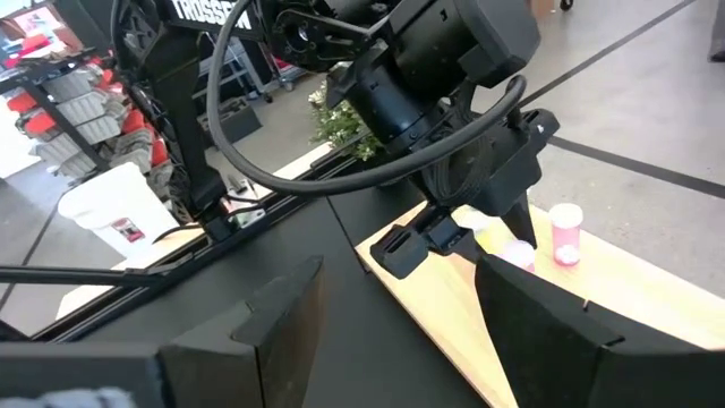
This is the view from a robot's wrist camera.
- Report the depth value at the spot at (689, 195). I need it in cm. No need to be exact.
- 143 centimeters
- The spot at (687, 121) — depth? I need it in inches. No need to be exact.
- 68 inches
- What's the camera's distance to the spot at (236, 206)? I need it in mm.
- 703 millimeters
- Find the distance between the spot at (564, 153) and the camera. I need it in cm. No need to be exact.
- 187 centimeters
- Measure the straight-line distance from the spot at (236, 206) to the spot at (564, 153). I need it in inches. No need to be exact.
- 69 inches
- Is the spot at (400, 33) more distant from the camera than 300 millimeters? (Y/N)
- N
